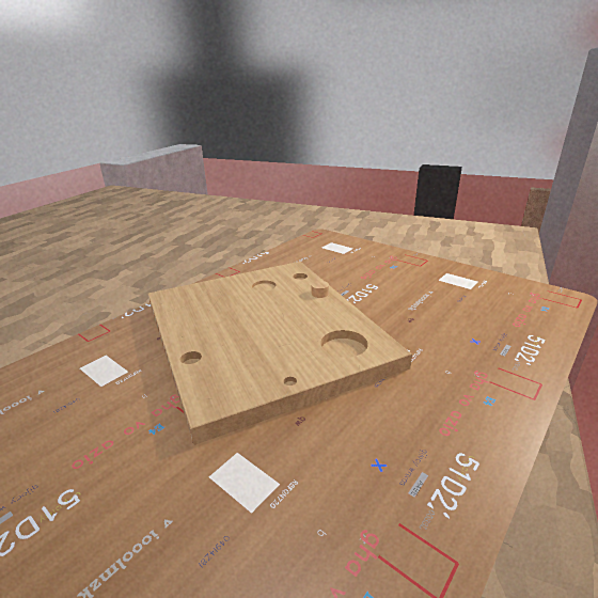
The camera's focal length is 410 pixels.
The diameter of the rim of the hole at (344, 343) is 4 cm.
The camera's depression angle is 29 degrees.
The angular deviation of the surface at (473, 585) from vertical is 90 degrees.
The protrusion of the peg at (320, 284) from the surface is 1 cm.
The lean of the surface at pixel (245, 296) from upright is 90 degrees.
